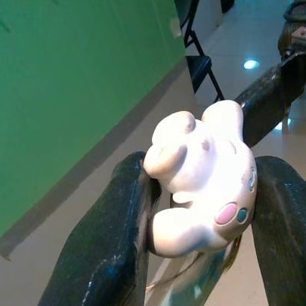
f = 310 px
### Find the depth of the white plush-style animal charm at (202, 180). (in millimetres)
About 83 millimetres

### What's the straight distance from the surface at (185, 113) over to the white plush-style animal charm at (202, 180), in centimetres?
About 2.1 centimetres

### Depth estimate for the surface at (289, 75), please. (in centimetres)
About 13.0 centimetres

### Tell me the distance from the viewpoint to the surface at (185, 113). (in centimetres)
About 9.2 centimetres

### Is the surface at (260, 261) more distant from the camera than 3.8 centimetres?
Yes

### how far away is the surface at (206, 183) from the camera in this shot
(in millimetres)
About 82 millimetres

